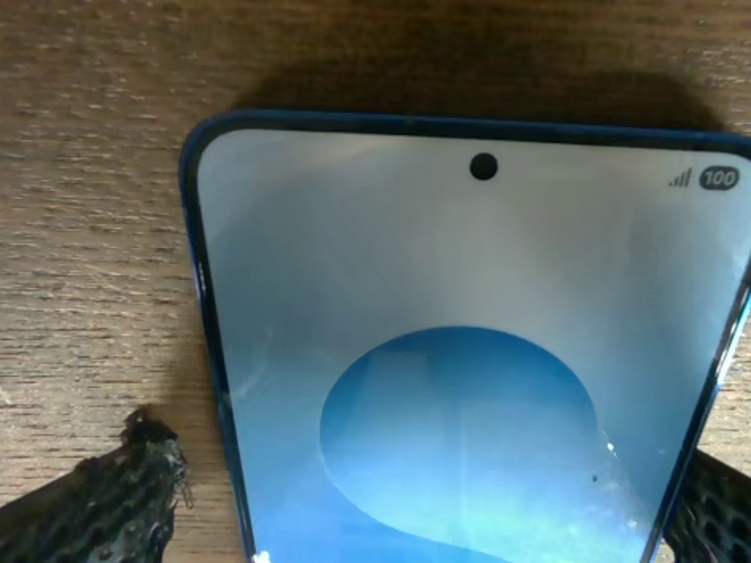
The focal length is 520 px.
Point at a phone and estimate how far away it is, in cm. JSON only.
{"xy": [478, 279], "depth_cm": 6.9}
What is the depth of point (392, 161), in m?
0.06
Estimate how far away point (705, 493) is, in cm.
8.7
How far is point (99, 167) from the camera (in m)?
0.07
